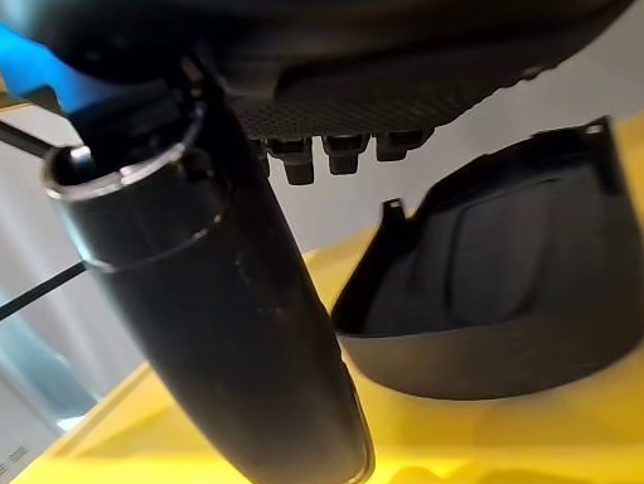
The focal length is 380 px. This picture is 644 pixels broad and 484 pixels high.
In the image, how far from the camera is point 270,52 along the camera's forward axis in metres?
0.05

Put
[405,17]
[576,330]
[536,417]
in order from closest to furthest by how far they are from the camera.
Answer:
[405,17] < [576,330] < [536,417]

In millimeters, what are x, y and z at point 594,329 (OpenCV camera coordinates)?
(90, 29, 127)

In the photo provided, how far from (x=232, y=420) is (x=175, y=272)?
0.03 metres

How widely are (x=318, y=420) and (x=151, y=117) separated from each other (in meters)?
0.06

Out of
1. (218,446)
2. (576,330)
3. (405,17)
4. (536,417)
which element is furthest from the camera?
(536,417)

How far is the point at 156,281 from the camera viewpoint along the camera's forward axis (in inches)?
2.12

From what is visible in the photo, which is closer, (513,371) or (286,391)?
(286,391)

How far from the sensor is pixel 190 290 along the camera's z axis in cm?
5.5

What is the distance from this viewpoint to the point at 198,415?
6.7 centimetres

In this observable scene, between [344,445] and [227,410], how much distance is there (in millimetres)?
29

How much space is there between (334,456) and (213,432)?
0.086ft

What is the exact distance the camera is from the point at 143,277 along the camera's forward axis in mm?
53

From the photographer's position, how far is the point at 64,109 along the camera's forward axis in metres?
0.05

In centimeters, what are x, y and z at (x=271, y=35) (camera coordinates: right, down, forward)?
(-0.6, -2.5, 4.9)

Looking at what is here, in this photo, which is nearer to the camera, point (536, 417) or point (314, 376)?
point (314, 376)

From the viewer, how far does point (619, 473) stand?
0.15 meters

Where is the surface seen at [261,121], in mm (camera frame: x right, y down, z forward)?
(-11, -21, 70)

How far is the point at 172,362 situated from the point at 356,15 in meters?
0.06

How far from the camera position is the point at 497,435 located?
5.28 inches

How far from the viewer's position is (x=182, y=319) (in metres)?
0.06

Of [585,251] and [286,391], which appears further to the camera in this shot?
[585,251]

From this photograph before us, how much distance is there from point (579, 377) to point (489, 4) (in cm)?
13.9
